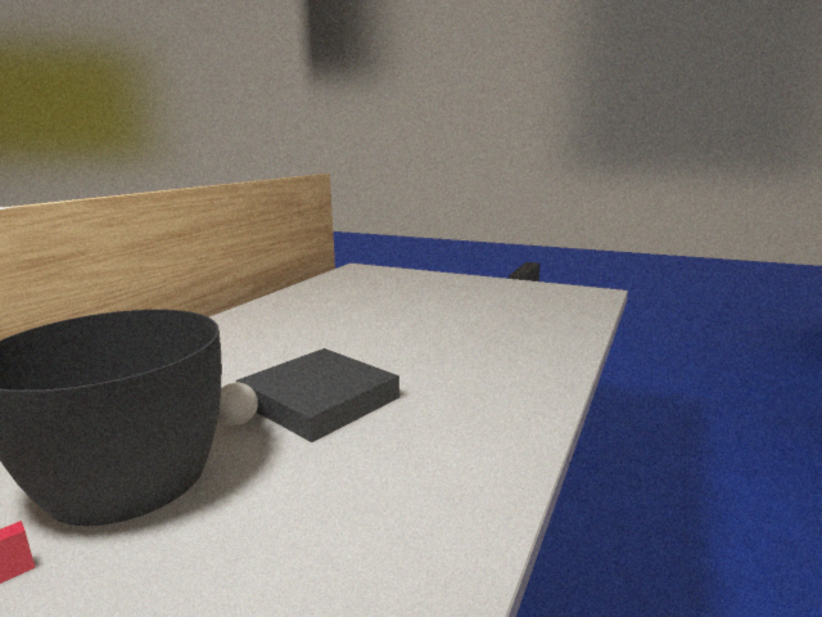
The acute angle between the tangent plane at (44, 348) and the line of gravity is 3°.
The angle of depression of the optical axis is 17°.
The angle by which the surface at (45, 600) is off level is 0°.
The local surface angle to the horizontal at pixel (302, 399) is 0°.
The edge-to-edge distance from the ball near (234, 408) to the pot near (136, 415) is 1.0 inches.
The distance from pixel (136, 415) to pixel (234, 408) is 8.0 inches.
